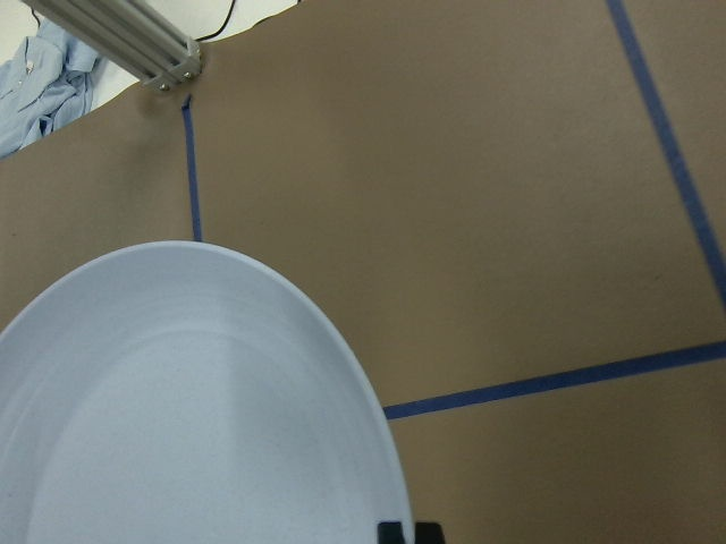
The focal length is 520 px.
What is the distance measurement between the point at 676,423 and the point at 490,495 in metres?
0.123

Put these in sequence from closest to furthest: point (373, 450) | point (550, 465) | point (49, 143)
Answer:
point (373, 450), point (550, 465), point (49, 143)

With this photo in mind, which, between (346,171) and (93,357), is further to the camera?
(346,171)

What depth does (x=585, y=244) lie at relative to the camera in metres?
0.356

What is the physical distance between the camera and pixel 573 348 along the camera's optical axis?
0.345m

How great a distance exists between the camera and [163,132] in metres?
0.547

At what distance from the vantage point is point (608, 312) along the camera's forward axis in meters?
0.341

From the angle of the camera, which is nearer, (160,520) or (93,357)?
(160,520)

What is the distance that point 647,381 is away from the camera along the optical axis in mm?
324

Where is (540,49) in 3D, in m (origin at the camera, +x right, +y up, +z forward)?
(0.133, 0.168, 0.397)

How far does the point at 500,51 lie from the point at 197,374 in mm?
344

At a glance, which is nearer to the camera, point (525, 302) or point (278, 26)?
point (525, 302)

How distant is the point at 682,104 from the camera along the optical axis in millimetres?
349

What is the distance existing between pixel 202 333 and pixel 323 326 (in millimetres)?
55

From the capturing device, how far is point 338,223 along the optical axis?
17.23 inches

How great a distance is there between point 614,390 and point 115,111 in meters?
0.568

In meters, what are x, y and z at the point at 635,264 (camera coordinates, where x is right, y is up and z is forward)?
(0.176, 0.004, 0.340)

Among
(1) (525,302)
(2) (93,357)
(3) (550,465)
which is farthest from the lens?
(1) (525,302)

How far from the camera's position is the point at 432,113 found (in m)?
0.423

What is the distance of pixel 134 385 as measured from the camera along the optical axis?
208 mm

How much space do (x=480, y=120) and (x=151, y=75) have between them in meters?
0.354

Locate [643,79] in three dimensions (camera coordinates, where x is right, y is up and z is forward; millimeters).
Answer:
(193, 132, 363)

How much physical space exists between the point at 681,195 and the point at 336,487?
0.968 ft
